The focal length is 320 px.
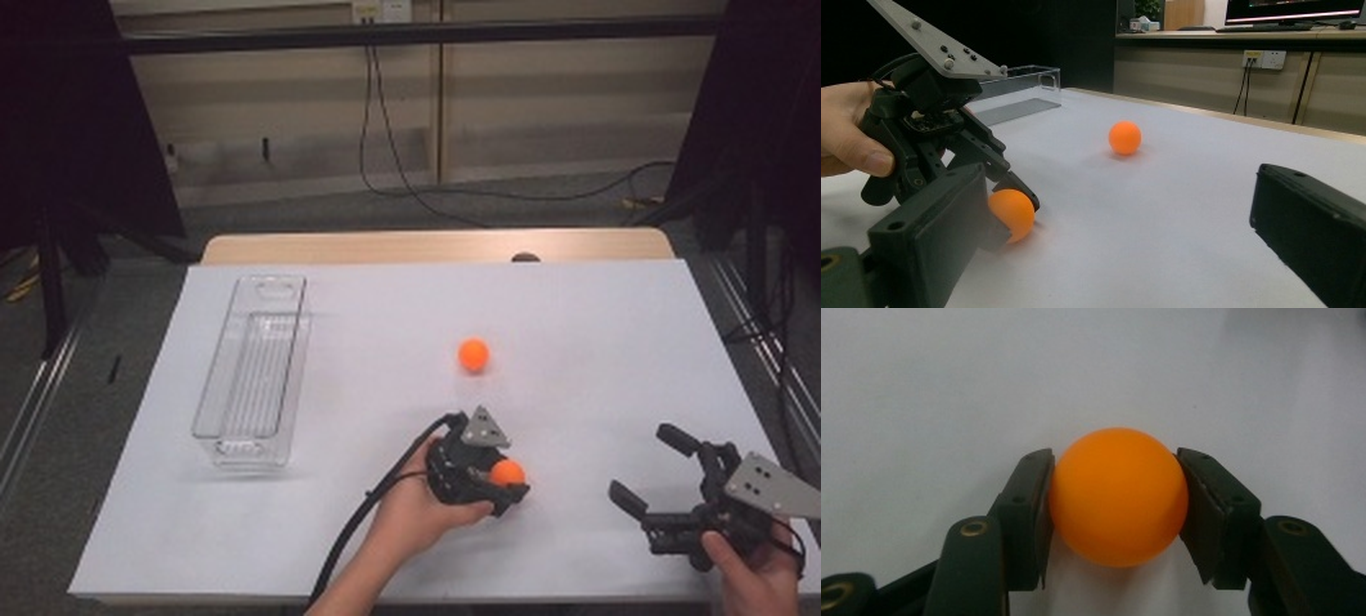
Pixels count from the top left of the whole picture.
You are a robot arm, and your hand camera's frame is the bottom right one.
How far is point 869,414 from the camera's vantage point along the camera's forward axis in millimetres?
114

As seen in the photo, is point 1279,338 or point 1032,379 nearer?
point 1032,379

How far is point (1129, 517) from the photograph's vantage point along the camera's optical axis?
0.071m

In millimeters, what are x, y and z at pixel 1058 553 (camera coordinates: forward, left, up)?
(105, 12, -30)

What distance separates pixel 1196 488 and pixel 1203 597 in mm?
47

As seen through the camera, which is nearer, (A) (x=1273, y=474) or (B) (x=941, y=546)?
(B) (x=941, y=546)

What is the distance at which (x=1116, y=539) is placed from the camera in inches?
2.87

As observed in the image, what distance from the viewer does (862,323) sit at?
133 millimetres

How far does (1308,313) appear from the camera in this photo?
193 mm

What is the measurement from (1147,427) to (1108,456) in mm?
61

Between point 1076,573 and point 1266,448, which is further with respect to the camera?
point 1266,448

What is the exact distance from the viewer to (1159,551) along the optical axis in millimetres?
80

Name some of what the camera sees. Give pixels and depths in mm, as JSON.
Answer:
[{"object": "orange ball", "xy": [1118, 497], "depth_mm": 70}]

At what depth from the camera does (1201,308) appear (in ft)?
0.580

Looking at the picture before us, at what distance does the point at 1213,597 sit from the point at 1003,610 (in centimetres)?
8.2

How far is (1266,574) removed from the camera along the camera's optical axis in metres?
0.066

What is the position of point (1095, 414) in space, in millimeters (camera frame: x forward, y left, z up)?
(131, 0, 20)

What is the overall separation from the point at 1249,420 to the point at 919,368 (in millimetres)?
145
